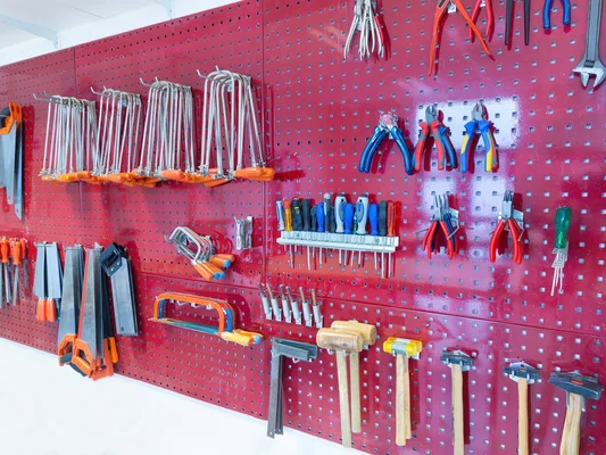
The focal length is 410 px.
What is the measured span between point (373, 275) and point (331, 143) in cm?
48

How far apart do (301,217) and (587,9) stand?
3.21 ft

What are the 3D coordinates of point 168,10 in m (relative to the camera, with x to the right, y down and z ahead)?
(-0.60, -0.98, 1.86)

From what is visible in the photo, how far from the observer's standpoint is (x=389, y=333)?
1390mm

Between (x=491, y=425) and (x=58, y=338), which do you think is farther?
(x=58, y=338)

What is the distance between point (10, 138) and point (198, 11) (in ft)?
4.44

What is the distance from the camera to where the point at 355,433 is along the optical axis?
4.86 ft

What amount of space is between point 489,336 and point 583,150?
0.58 m

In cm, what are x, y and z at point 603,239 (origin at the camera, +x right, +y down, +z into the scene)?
(79, 3, 107)

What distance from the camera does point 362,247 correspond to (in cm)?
133

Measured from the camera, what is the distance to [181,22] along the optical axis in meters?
1.72

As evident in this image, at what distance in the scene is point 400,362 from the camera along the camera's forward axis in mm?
1312

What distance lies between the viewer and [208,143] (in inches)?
62.9

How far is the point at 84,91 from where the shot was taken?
205 centimetres

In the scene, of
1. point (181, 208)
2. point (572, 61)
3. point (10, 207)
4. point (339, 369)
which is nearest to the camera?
point (572, 61)

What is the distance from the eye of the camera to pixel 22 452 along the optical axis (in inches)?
68.5

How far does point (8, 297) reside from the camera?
241cm

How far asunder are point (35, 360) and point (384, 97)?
234 cm

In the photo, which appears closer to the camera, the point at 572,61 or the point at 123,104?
the point at 572,61

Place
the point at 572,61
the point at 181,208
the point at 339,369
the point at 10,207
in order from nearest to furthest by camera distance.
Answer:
the point at 572,61 < the point at 339,369 < the point at 181,208 < the point at 10,207

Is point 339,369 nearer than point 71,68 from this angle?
Yes

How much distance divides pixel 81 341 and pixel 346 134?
163cm

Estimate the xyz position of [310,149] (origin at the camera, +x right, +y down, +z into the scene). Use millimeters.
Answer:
(29, -278, 1468)
